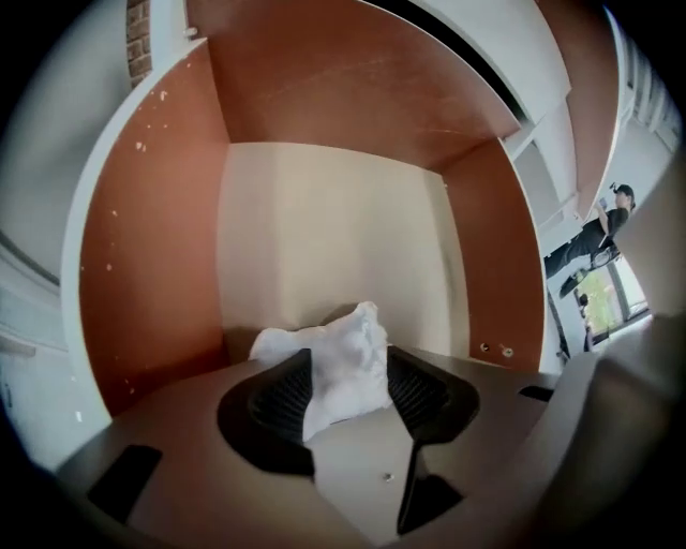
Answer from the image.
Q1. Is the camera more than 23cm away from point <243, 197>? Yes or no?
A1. no

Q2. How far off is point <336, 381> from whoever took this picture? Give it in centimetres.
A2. It's roughly 9.6cm from the lens.

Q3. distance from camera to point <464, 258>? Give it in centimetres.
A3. Point <464, 258> sits about 18.2cm away.

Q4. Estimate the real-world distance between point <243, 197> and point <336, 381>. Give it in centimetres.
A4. About 16.8cm apart.

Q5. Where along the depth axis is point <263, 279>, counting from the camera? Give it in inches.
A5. It's about 4.9in away.

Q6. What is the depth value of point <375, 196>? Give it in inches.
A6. It's roughly 6.2in from the lens.

